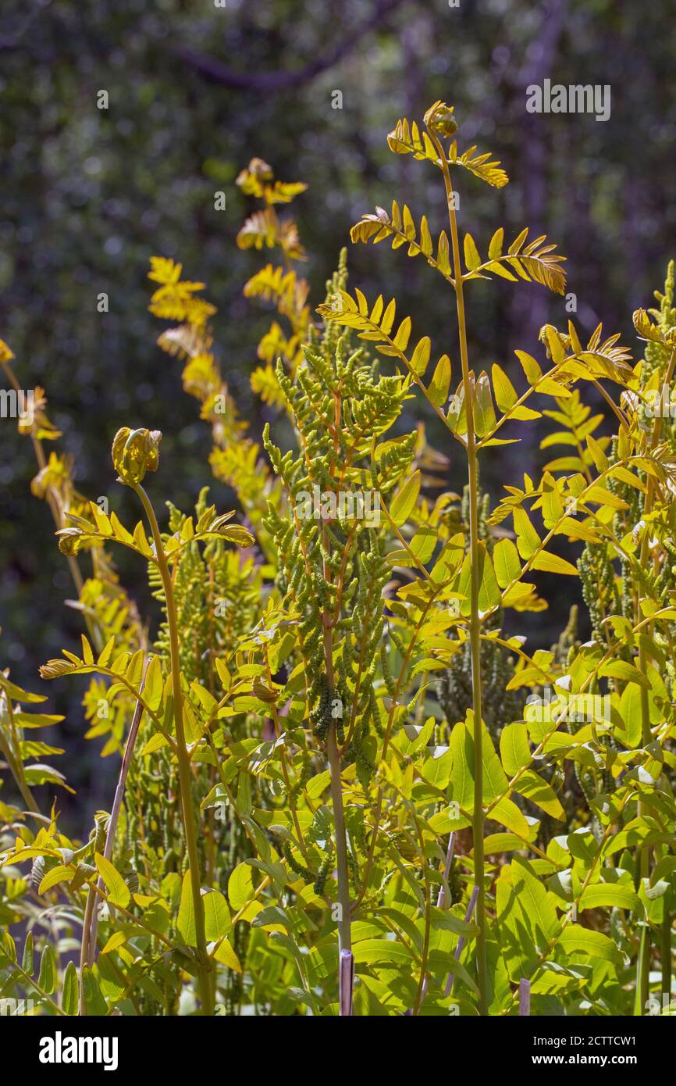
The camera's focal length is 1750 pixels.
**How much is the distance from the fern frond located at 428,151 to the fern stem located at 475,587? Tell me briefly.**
It comes to 0.41 m.

